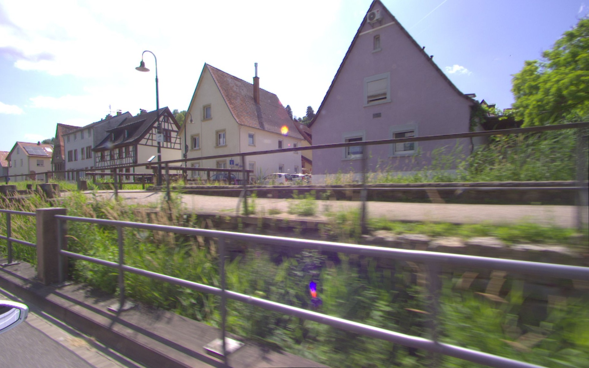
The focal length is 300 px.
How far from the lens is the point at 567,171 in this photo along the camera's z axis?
763 cm

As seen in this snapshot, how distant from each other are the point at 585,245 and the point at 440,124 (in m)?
13.4

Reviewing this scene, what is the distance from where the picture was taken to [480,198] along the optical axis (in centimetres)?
555

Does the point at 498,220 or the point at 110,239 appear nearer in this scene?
the point at 498,220

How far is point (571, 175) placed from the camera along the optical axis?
733cm

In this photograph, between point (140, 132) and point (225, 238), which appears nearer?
point (225, 238)

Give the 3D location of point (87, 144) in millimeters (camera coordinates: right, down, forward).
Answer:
(-32315, -6724, 46852)

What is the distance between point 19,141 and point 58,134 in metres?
17.4

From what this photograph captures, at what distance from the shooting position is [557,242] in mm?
2827

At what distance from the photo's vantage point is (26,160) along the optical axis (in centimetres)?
6270

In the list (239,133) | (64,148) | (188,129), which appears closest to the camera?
(239,133)

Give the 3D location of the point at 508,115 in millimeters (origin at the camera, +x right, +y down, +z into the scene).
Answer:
(10621, -3529, 14993)

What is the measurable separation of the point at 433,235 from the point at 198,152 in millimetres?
29834

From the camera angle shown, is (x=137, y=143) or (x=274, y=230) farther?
(x=137, y=143)

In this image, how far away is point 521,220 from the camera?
142 inches

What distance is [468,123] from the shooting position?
1402cm

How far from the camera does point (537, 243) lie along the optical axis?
9.45 ft

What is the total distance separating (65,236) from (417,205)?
5.93 meters

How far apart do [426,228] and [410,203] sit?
2663 millimetres

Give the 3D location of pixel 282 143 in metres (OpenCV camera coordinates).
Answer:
(-1.34, -4.93, 33.92)

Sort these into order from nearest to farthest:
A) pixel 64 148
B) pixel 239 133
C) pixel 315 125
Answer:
1. pixel 315 125
2. pixel 239 133
3. pixel 64 148

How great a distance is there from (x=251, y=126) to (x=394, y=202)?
23695 mm

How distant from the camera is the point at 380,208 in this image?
520 centimetres
